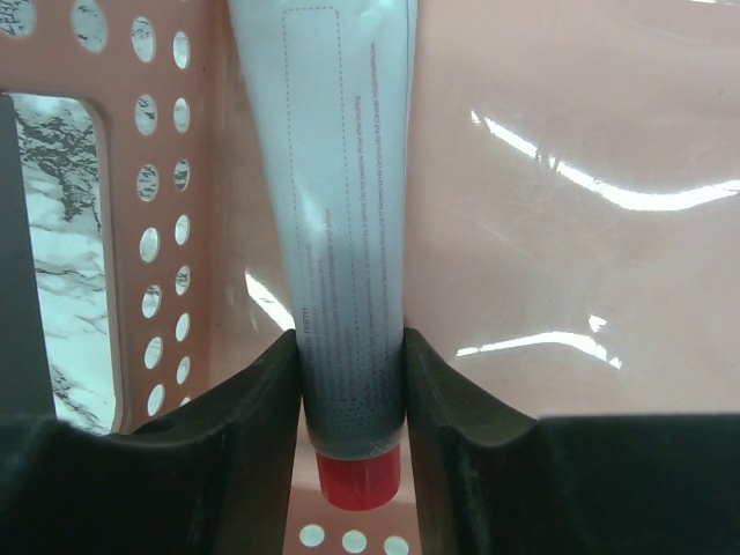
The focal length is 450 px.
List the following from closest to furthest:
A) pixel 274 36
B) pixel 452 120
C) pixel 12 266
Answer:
pixel 274 36 → pixel 452 120 → pixel 12 266

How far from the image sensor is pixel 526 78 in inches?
4.85

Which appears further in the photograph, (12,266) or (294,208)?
(12,266)

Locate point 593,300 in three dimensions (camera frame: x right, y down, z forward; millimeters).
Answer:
(70, 6, 144)

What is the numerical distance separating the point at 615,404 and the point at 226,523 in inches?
5.51

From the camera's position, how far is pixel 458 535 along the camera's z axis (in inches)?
2.45

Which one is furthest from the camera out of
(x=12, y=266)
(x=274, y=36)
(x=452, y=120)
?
(x=12, y=266)

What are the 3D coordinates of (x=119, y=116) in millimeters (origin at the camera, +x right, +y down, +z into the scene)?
(-51, -33, 90)

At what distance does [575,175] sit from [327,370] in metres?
0.090

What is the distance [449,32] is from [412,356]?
8.7 cm

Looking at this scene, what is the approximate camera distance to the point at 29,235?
14.9 cm

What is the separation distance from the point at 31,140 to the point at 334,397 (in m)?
0.122

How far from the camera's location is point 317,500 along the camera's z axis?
16.8 centimetres

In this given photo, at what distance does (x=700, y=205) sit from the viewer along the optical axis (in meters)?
0.133

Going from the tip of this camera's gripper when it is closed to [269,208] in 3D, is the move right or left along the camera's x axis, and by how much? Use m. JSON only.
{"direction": "left", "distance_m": 0.026}

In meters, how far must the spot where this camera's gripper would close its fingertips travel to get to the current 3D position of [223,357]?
0.048

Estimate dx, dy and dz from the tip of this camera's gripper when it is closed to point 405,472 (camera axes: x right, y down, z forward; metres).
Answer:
(0.018, 0.053, 0.022)

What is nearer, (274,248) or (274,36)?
(274,36)

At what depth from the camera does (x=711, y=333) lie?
0.146 m

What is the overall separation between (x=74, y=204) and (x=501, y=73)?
0.137 m

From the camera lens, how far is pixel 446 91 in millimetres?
126

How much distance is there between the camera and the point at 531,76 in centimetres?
12.3

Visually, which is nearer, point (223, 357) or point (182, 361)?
point (182, 361)

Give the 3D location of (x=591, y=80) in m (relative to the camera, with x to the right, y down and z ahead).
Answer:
(0.060, -0.055, 0.123)

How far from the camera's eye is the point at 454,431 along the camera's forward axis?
0.065 metres

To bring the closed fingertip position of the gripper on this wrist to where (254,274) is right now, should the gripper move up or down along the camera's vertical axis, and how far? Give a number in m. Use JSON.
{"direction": "up", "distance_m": 0.021}

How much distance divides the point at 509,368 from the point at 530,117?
81mm
